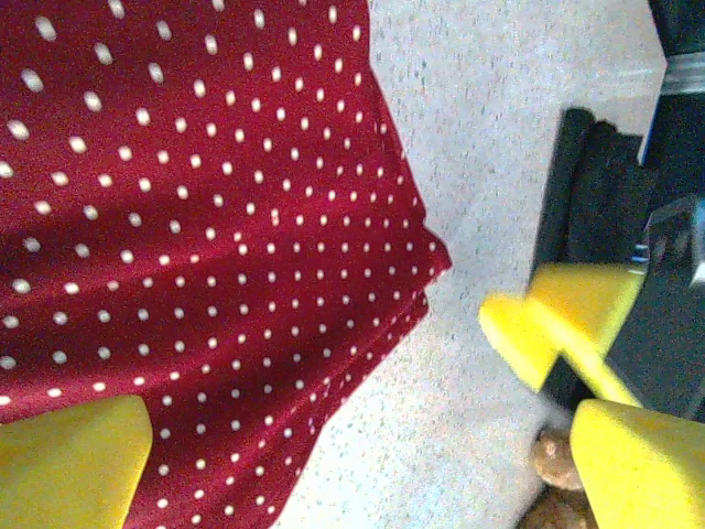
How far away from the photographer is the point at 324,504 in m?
0.258

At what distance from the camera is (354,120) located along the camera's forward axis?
0.191 meters

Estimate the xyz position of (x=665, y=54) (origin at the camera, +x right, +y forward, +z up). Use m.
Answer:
(0.437, 0.591, 0.291)

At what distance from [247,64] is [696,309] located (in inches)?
6.95

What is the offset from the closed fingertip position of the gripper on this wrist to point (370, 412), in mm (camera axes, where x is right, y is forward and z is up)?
(10, 180, -61)

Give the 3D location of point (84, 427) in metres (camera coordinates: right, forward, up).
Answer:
(-0.048, 0.076, -0.029)

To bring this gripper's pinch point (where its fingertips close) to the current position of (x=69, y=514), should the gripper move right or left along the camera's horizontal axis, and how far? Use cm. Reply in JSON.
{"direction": "left", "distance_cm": 4.8}

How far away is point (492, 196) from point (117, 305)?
0.886 feet

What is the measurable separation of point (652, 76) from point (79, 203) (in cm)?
68.3

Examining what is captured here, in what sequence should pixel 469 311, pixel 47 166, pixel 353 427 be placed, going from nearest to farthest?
pixel 47 166 < pixel 353 427 < pixel 469 311

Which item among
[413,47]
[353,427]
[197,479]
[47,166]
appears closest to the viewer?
[47,166]

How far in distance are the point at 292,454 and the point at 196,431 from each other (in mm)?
59

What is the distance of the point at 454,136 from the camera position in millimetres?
280

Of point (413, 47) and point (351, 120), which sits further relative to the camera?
point (413, 47)

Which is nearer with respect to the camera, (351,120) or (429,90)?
(351,120)

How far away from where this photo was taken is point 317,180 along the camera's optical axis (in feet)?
0.609

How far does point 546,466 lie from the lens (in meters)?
0.487

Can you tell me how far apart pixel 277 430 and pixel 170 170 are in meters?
0.123

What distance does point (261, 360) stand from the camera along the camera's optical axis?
18.8 cm

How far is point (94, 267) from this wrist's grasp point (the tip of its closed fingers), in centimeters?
10.3

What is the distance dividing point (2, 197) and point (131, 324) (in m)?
0.055

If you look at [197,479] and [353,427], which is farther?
[353,427]

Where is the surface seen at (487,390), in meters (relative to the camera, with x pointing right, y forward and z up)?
(0.123, 0.388, -0.115)

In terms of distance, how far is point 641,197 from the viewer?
486 millimetres

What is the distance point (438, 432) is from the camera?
0.340 m

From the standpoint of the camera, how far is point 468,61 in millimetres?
276

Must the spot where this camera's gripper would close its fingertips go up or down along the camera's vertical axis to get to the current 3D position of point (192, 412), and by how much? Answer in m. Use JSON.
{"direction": "down", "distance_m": 0.026}
